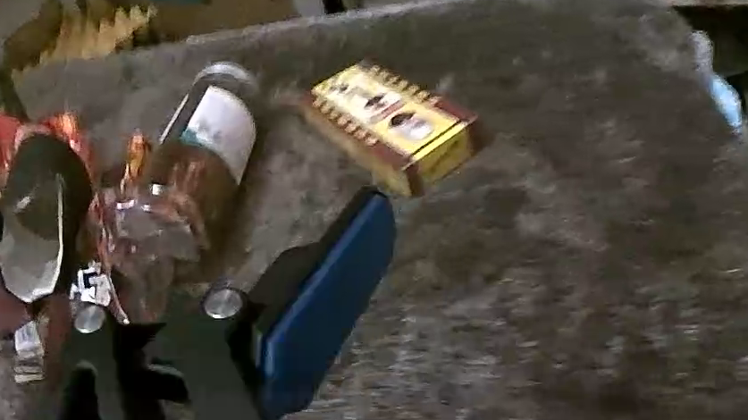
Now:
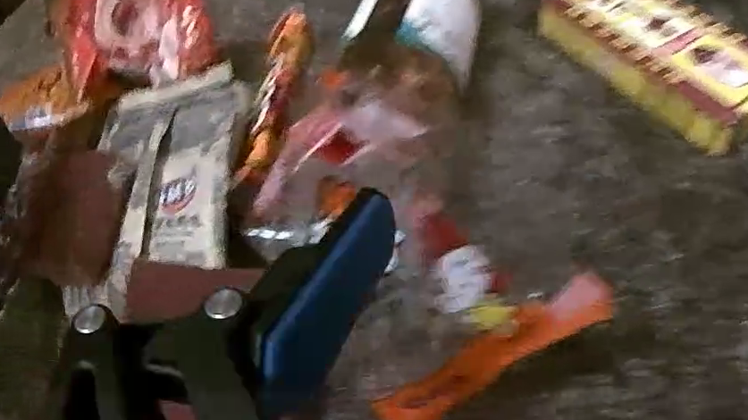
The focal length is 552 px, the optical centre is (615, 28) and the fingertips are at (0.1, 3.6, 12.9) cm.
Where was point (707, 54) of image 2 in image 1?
[403, 118]
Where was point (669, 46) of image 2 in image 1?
[376, 117]
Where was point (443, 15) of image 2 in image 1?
[213, 122]
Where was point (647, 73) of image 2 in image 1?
[356, 141]
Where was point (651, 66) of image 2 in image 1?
[358, 135]
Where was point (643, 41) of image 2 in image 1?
[358, 117]
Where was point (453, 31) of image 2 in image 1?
[224, 134]
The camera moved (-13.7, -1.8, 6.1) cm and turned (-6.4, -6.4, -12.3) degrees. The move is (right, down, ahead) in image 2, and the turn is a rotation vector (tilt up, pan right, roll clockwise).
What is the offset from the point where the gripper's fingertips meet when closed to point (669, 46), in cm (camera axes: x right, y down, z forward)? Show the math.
Same point in image 1: (376, 117)
Lens distortion: too large to triangulate
Depth ≈ 25.7 cm
Right of the camera = (x - centre x) × depth / focal length = (669 - 615) × 25.7 / 552 = 2.5 cm
Down from the camera = (y - centre y) × depth / focal length = (46 - 28) × 25.7 / 552 = 0.8 cm
Offset = (right, down, depth) - fingertips = (2.5, 0.8, 25.7) - (0.1, 3.6, 12.9) = (2.4, -2.8, 12.8) cm
Is that point where the fingertips would close? no
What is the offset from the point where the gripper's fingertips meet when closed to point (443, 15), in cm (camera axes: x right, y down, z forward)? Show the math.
Same point in image 1: (213, 122)
Lens distortion: too large to triangulate
Depth ≈ 22.3 cm
Right of the camera ≈ -7.2 cm
Down from the camera ≈ -0.5 cm
Offset = (right, down, depth) - fingertips = (-7.2, -0.5, 22.3) - (0.1, 3.6, 12.9) = (-7.3, -4.1, 9.4) cm
Is that point where the fingertips would close? no
